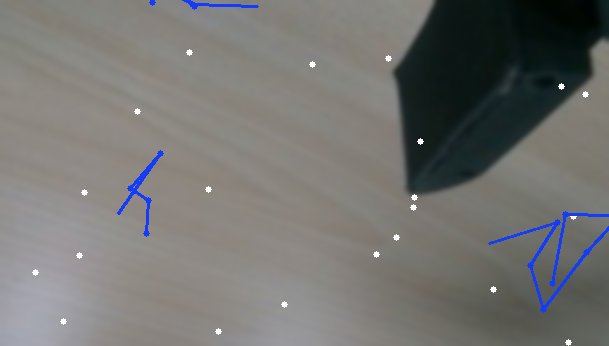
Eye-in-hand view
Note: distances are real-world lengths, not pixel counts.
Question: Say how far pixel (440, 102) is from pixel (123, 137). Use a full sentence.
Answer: The Euclidean distance from pixel (440, 102) to pixel (123, 137) measures 123 mm.

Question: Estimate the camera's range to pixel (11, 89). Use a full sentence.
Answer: Seen from the camera, pixel (11, 89) lies at a depth of 165 mm.

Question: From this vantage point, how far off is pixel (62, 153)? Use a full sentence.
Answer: From the lens, pixel (62, 153) is about 186 mm away.

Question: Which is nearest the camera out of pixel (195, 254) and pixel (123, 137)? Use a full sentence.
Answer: When pixel (195, 254) and pixel (123, 137) are compared by distance to the camera, the closer is pixel (123, 137).

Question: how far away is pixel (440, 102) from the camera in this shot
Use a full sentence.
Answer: Pixel (440, 102) is at a depth of 84 mm.

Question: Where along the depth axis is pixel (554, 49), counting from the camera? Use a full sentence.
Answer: From where the picture was taken, pixel (554, 49) is about 66 mm away.

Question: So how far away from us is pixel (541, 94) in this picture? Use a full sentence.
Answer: The distance between the lens and pixel (541, 94) is 70 mm.

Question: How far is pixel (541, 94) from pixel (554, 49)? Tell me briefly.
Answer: Straight-line distance, pixel (541, 94) to pixel (554, 49): 5 mm.

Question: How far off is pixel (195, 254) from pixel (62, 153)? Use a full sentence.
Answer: The Euclidean distance from pixel (62, 153) to pixel (195, 254) measures 71 mm.

